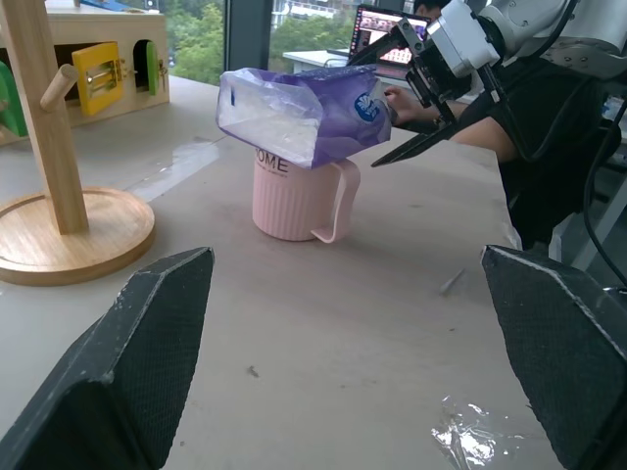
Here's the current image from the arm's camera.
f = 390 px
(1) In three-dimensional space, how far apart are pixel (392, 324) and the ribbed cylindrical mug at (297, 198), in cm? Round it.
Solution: I'd say 12 cm.
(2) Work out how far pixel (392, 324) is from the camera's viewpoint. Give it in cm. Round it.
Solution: Maybe 27 cm.
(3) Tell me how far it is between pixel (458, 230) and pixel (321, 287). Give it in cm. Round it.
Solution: It's about 18 cm.
